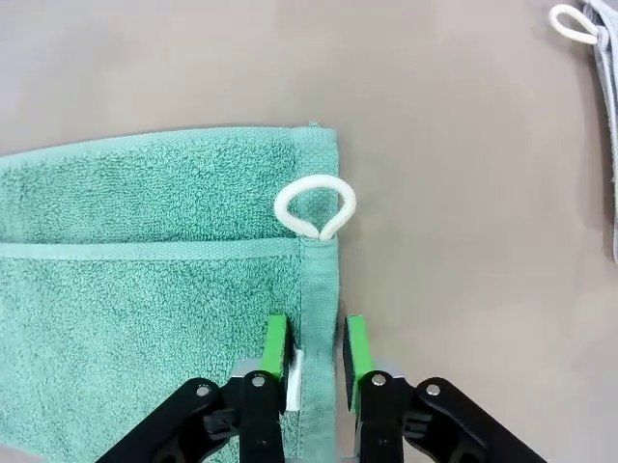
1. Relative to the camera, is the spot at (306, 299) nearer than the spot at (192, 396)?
no
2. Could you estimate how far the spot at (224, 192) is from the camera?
0.14m
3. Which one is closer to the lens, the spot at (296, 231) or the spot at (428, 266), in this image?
the spot at (296, 231)
